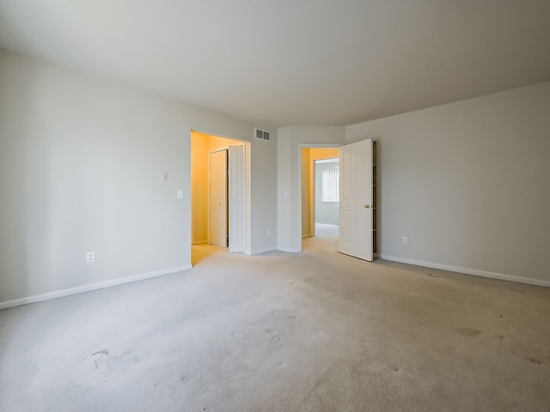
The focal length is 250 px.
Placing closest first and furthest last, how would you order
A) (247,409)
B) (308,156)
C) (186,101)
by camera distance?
1. (247,409)
2. (186,101)
3. (308,156)

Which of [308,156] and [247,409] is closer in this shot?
[247,409]

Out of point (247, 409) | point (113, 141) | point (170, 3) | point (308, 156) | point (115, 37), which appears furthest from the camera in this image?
point (308, 156)

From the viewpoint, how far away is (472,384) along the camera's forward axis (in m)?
1.38

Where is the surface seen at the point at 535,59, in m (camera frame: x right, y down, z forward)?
(2.63, -1.48, 2.47)

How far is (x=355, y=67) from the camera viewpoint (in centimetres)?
259

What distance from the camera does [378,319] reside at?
213cm

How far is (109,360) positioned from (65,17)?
8.38 ft

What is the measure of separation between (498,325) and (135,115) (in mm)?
4365

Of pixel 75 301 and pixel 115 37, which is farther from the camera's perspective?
pixel 75 301

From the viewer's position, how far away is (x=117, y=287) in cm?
291

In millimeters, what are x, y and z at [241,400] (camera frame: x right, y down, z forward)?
(-173, 1019, 1283)

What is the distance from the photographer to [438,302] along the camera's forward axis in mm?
2494

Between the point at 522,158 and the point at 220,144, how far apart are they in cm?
488

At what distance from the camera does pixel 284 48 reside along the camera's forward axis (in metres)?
2.27

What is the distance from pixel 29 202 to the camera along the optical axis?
2463mm

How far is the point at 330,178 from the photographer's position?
10016mm

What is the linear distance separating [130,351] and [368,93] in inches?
146

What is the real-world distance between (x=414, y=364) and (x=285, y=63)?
2767 millimetres

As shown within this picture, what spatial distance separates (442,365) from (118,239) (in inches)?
133

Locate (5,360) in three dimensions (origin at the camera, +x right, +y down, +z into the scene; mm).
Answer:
(-1745, 999, 1588)

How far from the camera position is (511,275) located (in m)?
3.18

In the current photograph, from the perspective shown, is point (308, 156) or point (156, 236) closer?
point (156, 236)
